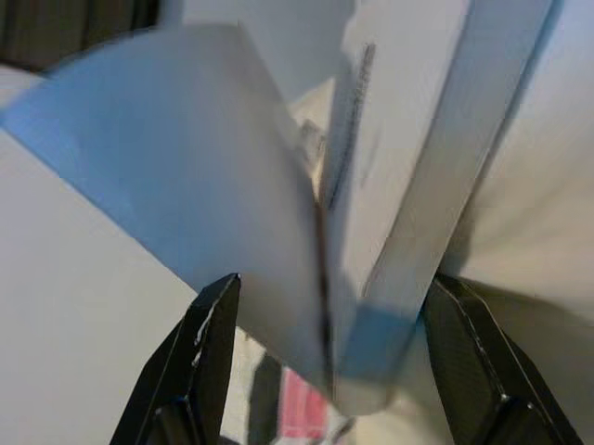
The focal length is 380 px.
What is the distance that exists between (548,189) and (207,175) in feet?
0.294

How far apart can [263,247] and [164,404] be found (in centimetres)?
6.7

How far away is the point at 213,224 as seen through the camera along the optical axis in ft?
0.378

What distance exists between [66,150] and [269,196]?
7.0 cm

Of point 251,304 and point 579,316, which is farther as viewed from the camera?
point 251,304

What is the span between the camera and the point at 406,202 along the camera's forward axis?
0.271 ft

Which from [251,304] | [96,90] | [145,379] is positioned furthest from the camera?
[251,304]

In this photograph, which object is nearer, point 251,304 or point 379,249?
point 379,249

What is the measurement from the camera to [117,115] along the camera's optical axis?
3.93 inches

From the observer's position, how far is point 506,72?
71 millimetres

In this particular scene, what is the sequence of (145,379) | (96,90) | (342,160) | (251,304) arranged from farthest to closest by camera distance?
(342,160) → (251,304) → (96,90) → (145,379)

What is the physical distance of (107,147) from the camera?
0.313 ft

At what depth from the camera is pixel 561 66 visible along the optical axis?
0.232 ft

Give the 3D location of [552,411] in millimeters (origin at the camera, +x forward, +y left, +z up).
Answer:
(66, -44, -33)

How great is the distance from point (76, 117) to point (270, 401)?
0.679 feet

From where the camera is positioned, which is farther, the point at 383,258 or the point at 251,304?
the point at 251,304

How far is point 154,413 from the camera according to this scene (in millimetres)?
66

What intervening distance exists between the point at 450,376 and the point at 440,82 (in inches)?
2.49

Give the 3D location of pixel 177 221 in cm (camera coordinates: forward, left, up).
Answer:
(10.6, 3.5, 0.1)

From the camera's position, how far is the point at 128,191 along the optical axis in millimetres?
97

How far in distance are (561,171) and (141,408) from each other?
0.301ft

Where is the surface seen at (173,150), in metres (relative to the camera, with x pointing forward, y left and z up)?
(0.109, 0.037, 0.021)

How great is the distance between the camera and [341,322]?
4.41 inches
